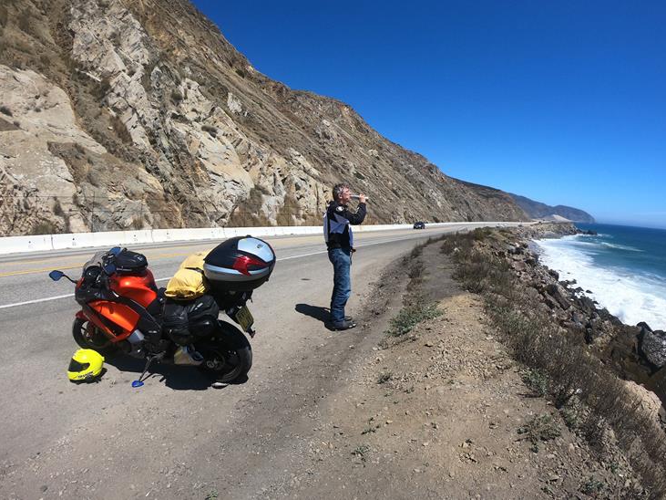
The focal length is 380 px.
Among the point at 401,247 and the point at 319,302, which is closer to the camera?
the point at 319,302

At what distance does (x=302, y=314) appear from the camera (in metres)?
7.09

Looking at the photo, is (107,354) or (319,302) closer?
(107,354)

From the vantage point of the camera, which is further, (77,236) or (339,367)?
(77,236)

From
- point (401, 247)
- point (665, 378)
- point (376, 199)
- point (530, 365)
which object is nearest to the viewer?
point (530, 365)

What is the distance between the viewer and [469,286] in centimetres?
787

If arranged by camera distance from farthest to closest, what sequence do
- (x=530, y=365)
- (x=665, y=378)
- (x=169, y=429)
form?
(x=665, y=378), (x=530, y=365), (x=169, y=429)

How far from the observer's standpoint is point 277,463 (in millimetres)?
2950

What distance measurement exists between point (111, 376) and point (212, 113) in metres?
30.0

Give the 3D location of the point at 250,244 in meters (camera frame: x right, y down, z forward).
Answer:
(-0.85, -0.05, 3.91)

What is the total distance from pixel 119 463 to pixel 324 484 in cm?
157

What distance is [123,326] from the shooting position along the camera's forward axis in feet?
13.3

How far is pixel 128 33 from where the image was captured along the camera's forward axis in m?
26.8

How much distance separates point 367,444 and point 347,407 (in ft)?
2.22

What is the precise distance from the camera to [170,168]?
82.4 feet

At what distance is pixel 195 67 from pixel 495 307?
36.2 metres

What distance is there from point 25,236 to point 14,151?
667 centimetres

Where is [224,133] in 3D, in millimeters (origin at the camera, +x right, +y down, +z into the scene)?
(-8660, -9278, 30602)

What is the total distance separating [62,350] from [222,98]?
34818 mm

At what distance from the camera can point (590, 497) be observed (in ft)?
8.11

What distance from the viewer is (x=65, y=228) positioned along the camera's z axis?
1796 centimetres

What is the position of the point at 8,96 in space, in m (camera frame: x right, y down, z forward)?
(-16.59, -7.85, 19.50)

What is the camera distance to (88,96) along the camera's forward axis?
77.2 feet
